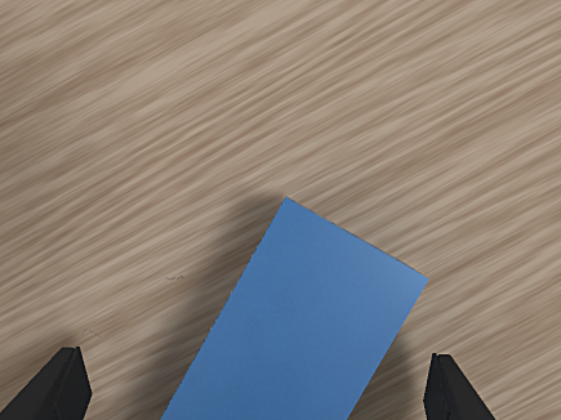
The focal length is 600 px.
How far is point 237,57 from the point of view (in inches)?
6.40

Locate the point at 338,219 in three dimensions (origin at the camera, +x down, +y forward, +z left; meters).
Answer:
(0.003, 0.164, -0.016)

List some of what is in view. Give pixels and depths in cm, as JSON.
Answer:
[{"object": "block", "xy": [268, 384], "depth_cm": 13.7}]

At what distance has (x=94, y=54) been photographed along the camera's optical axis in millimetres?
163

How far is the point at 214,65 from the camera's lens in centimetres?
16.3

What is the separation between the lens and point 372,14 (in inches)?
6.37

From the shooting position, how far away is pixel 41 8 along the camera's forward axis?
0.533 ft

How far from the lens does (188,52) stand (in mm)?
163

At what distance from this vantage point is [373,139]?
0.163m

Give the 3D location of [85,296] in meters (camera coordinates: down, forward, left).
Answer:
(0.024, 0.166, 0.053)

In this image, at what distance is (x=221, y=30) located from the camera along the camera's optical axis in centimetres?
16.2
